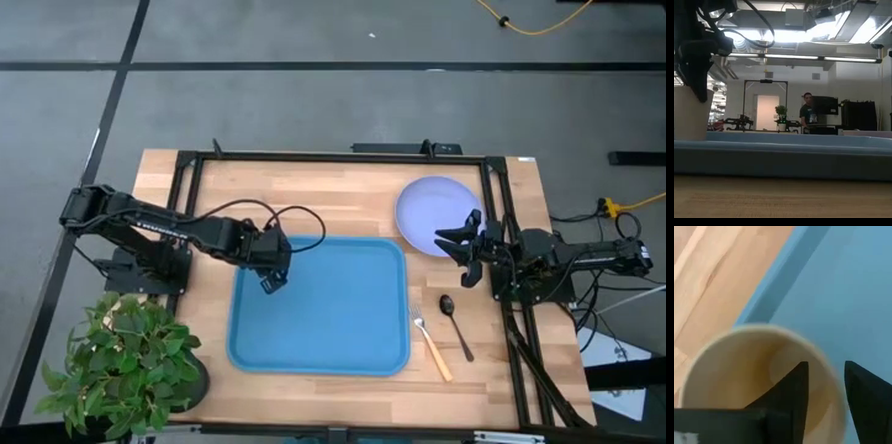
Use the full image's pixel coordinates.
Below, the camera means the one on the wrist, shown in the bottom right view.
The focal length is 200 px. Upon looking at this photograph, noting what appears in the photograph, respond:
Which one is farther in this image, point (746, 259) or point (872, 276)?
point (746, 259)

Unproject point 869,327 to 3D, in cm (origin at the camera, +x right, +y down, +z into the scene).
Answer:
(8.6, -0.7, 18.5)

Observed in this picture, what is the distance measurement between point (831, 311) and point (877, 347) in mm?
58

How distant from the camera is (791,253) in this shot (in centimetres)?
18.4

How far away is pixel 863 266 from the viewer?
0.615 feet

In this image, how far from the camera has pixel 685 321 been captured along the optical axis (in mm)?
225

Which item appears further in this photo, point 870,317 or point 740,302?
point 740,302

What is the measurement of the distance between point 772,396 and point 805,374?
2.9cm

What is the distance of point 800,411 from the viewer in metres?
0.084

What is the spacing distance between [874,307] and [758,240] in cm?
13.8

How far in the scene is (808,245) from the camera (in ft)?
0.626

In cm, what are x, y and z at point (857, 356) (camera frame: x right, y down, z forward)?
(7.5, 2.2, 18.8)

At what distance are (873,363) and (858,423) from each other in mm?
121

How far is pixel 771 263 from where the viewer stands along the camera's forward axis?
0.207 meters

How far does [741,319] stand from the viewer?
0.190 meters

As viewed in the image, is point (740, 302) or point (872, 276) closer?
point (872, 276)

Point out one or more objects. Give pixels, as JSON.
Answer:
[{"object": "cup", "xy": [750, 383]}]

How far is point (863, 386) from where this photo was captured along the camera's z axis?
70mm
